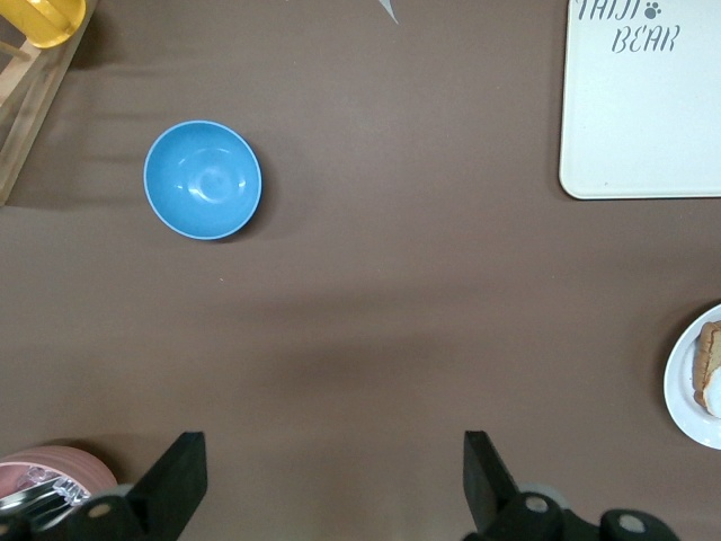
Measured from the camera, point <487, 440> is 13.9 centimeters away.
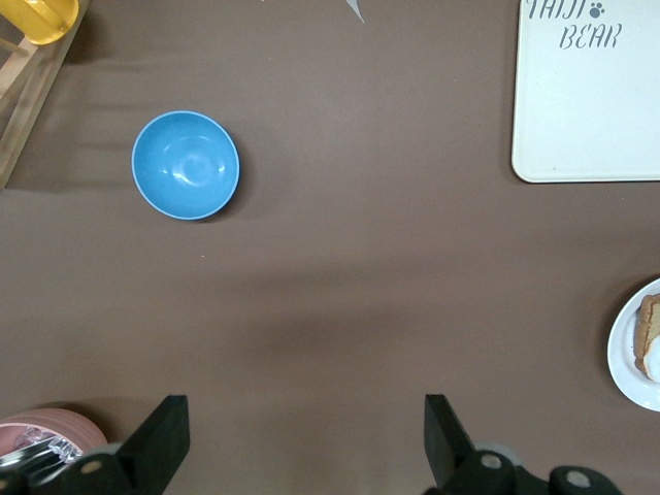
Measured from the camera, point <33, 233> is 56.4 centimeters away.
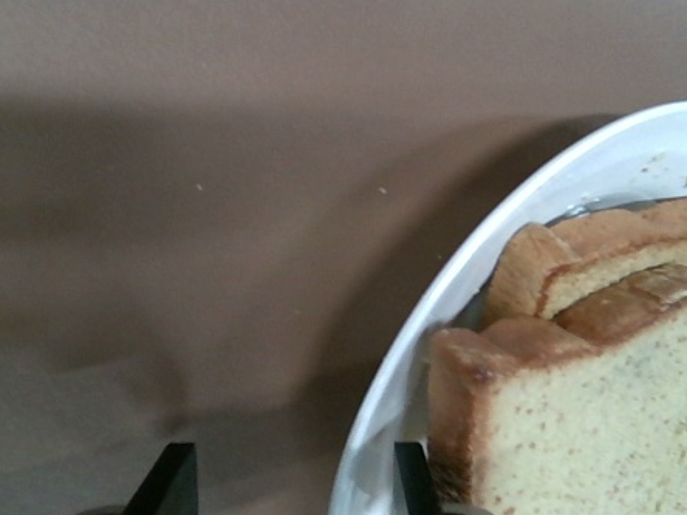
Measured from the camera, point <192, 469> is 15.6 centimeters away.
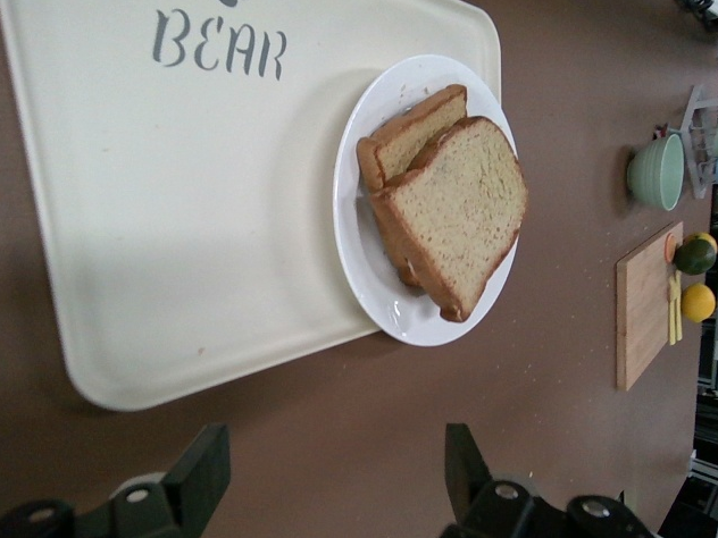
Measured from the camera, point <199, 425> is 27.2 centimeters away.
